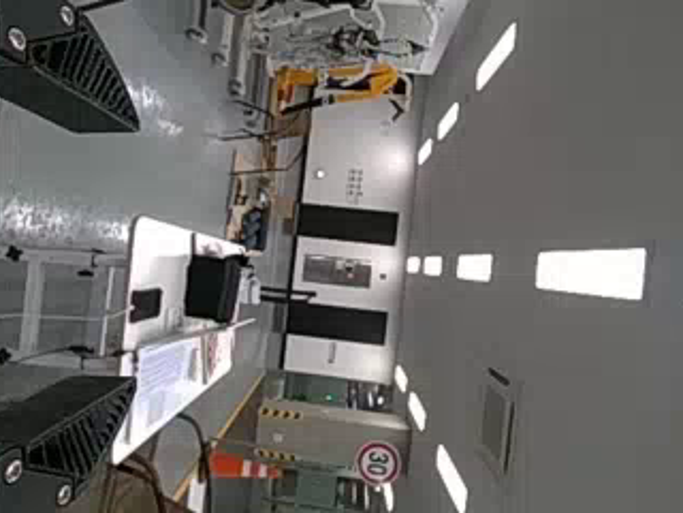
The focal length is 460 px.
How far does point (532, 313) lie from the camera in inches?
144.46

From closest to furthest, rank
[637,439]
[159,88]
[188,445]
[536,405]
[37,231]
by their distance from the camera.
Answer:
[37,231] → [637,439] → [159,88] → [536,405] → [188,445]

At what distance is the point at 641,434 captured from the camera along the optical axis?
2.338m

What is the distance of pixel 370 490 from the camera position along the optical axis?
9.861 metres

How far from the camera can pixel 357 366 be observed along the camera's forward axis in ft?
28.656

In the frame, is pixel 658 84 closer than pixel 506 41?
Yes

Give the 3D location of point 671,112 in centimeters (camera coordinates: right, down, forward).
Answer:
(161.3, -71.1, 239.0)

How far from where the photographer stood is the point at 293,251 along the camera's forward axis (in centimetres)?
859.0

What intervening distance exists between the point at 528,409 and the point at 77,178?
3357 millimetres

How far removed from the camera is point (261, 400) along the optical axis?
827.0cm

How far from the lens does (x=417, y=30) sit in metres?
4.113

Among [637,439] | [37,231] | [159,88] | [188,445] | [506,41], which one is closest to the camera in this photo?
[37,231]

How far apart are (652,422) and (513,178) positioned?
2.560 meters

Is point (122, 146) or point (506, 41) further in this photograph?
point (506, 41)

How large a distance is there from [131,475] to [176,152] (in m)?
2.093

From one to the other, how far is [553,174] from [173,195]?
2770mm

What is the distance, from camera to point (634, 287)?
2.502m

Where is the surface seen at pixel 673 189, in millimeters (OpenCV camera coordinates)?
(1566, -320, 2308)

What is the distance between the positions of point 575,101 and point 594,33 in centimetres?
43.7

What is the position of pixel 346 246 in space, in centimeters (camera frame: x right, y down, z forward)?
(7.4, -17.9, 862.2)

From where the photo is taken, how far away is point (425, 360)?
6989 millimetres

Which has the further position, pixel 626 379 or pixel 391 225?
pixel 391 225

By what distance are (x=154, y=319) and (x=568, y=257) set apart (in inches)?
111.78
